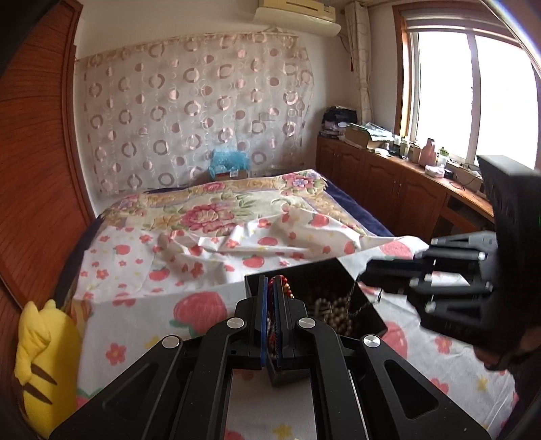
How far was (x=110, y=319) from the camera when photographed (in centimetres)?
22.3

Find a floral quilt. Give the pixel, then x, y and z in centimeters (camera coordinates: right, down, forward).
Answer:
[216, 206], at (-28.9, -12.6, 109.9)

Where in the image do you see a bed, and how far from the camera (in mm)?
(142,271), 642 mm

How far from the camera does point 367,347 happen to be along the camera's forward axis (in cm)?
5.9

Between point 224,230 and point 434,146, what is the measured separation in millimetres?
1572

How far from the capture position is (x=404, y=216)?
1.27 meters

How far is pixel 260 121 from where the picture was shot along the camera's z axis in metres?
1.82

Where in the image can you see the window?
[470,85]

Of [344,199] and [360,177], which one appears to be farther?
[360,177]

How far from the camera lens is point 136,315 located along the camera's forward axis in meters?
0.24

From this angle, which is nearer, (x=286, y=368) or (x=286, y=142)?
(x=286, y=368)

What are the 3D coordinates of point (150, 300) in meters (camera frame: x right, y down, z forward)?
(-0.182, 0.106, 0.264)

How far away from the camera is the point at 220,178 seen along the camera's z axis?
5.789ft

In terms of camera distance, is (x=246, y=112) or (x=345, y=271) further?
(x=246, y=112)

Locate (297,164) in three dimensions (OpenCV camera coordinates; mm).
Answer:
(292, -708, 2164)

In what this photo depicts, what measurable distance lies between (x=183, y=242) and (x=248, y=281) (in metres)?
0.63

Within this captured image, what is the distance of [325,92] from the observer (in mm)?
1823

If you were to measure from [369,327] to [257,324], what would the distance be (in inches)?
7.28

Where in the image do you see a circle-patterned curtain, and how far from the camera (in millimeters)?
(189, 112), 1545 millimeters

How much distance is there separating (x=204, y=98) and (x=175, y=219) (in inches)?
49.13

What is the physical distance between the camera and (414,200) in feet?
3.84

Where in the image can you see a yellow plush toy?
[44, 359]
